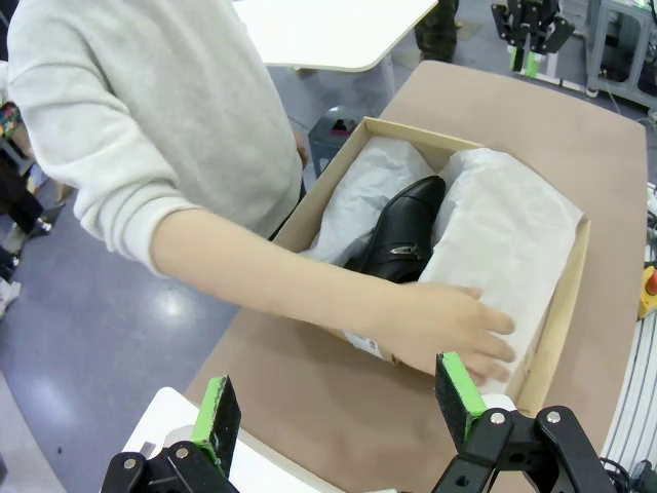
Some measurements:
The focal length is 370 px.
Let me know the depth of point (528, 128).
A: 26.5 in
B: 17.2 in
A
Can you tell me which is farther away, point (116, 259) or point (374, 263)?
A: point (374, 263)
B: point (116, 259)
B
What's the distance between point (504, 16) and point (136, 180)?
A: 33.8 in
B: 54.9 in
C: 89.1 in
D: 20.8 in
D
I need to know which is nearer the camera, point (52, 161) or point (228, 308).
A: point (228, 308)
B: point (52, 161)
B
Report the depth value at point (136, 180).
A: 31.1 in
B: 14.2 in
B
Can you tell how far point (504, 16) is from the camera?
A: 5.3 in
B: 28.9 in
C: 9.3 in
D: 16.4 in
D
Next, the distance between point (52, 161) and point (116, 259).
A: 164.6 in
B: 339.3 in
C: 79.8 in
C
